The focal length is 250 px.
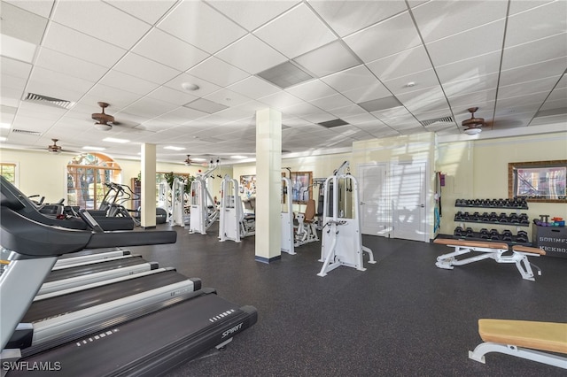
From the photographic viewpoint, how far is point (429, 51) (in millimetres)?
2629

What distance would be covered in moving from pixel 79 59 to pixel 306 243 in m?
5.10

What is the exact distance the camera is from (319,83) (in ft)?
11.3

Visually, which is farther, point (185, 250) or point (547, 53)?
point (185, 250)

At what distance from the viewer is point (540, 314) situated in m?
2.62

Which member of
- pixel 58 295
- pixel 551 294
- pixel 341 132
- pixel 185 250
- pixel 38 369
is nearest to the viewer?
pixel 38 369

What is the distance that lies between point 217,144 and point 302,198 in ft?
13.3

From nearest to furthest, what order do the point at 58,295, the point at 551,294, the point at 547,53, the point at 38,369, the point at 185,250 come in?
the point at 38,369, the point at 58,295, the point at 547,53, the point at 551,294, the point at 185,250

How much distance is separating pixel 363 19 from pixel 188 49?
1.70 m

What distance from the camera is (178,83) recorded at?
343cm

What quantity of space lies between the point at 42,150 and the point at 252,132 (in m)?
8.09

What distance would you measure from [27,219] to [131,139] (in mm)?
7094

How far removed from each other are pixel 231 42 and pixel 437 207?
6080 millimetres

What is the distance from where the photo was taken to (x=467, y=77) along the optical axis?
3215mm

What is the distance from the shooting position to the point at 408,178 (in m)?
6.39

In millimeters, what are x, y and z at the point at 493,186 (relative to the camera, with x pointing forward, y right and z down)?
(6098, 5036, -53)

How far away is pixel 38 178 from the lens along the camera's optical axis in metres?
8.99

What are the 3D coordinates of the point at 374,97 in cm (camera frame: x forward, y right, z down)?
(396, 141, -141)

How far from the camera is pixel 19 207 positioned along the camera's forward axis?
994mm

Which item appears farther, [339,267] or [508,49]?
[339,267]

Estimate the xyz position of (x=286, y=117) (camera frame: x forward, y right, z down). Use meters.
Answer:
(4.98, 0.06, -1.40)

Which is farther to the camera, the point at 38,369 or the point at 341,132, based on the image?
the point at 341,132

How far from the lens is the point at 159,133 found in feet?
20.9
